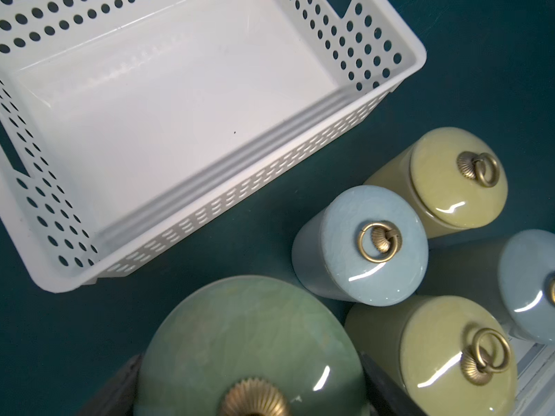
Depth comparison of the spot at pixel (9, 173) and the spot at pixel (54, 377): the farther is the spot at pixel (54, 377).
The depth of the spot at pixel (142, 352) is 18.7 cm.
Compared with the spot at pixel (307, 268), the spot at pixel (204, 159) is farther from the lens by 4.4 cm.
Between the spot at pixel (54, 377) and the spot at pixel (307, 268), the distance is 22.7 cm.
Straight-line distance, the spot at pixel (204, 159) to the spot at pixel (20, 393): 24.2 cm.
The camera is separated from the spot at pixel (20, 393) by 16.0 cm.
From where the picture was taken, the spot at pixel (53, 358) is about 17.1 cm away.
